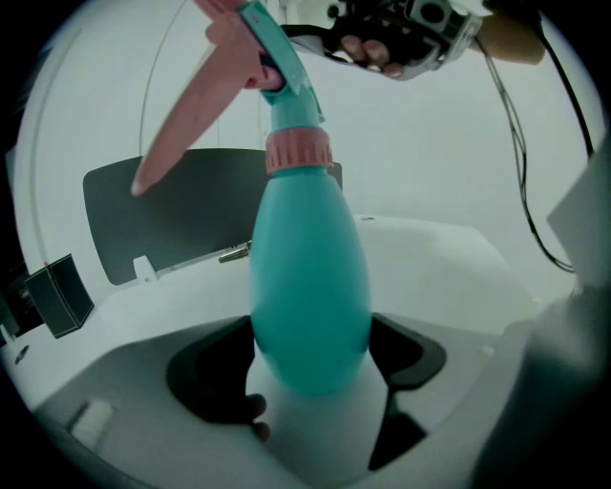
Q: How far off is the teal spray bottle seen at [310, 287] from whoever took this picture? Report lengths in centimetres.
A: I'd say 7 centimetres.
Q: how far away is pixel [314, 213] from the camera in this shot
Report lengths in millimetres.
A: Pixel [314, 213] sits about 70 millimetres away.
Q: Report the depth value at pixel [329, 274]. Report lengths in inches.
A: Somewhere near 3 inches.
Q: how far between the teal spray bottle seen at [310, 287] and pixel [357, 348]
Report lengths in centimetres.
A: roughly 5 centimetres
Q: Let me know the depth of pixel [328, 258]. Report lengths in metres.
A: Estimated at 0.07 metres.
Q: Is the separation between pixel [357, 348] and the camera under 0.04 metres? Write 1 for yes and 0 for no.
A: 0
